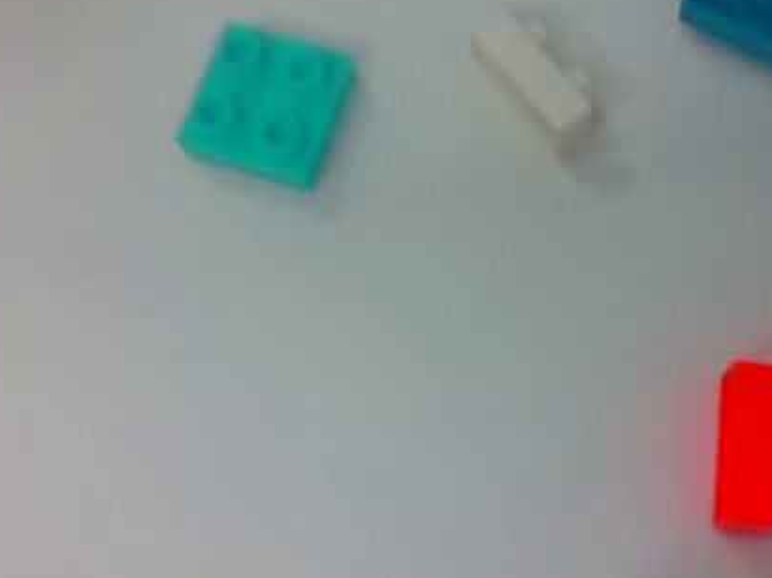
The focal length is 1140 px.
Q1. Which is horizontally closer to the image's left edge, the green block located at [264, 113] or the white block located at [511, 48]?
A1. the green block

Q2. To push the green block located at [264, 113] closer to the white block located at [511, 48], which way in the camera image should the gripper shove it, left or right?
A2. right

